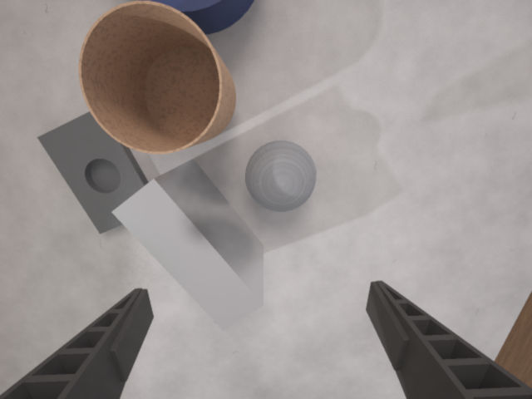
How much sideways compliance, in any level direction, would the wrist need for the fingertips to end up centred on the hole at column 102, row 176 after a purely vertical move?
14.2 cm

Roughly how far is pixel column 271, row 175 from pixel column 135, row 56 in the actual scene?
12.7 cm

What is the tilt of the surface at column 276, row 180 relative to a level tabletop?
10 degrees

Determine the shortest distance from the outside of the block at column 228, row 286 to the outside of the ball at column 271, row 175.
2.6 cm

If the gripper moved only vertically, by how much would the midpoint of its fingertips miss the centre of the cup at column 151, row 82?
11.6 cm

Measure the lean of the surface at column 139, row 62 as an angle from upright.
0 degrees

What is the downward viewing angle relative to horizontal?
74 degrees

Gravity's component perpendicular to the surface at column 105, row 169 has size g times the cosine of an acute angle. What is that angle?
0 degrees

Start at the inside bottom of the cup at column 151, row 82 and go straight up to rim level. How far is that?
8.1 cm

